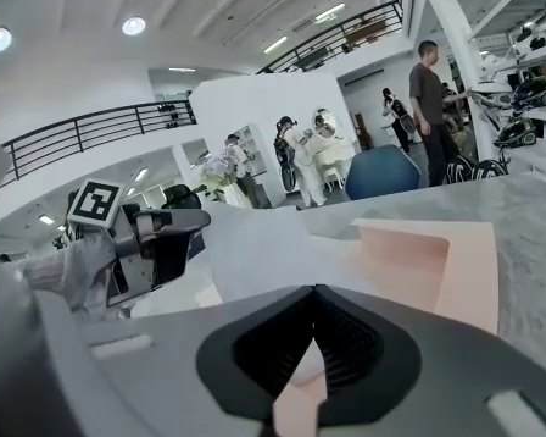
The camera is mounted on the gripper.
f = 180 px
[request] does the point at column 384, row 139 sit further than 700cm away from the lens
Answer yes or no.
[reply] no
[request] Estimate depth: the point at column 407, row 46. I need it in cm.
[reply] 229.6cm
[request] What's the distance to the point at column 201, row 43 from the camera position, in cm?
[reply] 493.5cm
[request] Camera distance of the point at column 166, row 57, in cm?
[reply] 437.0cm
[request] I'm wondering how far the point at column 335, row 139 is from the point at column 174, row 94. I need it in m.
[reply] 5.613m
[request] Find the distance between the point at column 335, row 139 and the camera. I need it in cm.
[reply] 300.1cm
